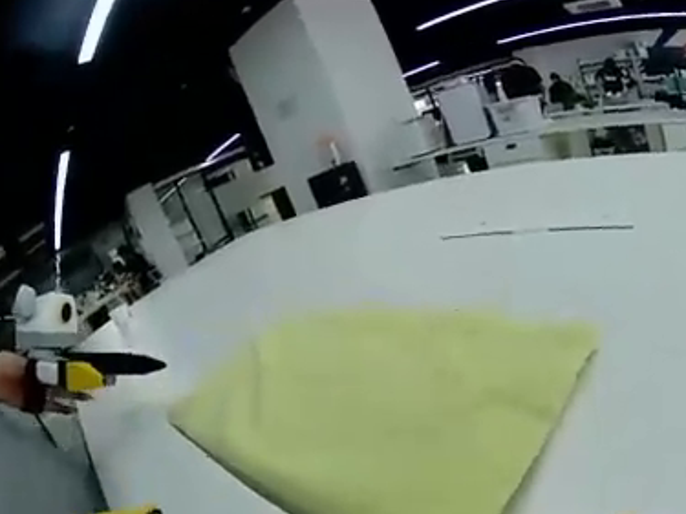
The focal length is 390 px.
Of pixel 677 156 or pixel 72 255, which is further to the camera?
pixel 72 255

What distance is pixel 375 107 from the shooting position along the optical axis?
302.1 centimetres

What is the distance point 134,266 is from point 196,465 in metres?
5.404

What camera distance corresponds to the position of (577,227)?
0.443 m

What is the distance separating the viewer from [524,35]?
4.988 metres

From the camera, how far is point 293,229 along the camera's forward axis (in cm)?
137.0

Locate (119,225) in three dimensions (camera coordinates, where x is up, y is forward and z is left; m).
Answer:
(0.656, 5.415, 3.512)

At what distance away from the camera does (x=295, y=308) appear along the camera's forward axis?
1.769 feet

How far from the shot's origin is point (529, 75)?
144.61 inches

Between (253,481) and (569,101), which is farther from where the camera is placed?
(569,101)

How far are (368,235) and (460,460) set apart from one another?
0.642 m

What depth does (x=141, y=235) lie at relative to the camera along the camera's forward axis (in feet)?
18.758

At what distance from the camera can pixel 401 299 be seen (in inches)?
16.92

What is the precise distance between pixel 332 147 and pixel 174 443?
9.469 ft

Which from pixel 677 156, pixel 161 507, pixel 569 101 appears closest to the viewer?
pixel 161 507

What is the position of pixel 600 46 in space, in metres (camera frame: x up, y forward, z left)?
(3.600, 4.443, -3.807)

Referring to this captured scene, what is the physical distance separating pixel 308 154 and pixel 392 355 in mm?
3058

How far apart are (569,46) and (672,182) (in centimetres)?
622.5

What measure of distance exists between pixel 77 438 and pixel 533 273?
641 mm

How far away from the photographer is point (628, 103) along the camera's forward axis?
388.7cm

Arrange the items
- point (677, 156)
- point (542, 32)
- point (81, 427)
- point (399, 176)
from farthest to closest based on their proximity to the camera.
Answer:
point (542, 32) → point (399, 176) → point (677, 156) → point (81, 427)

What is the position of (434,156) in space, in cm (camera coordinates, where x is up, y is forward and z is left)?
(70.5, 254.3, -60.4)

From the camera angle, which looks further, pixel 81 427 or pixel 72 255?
pixel 72 255
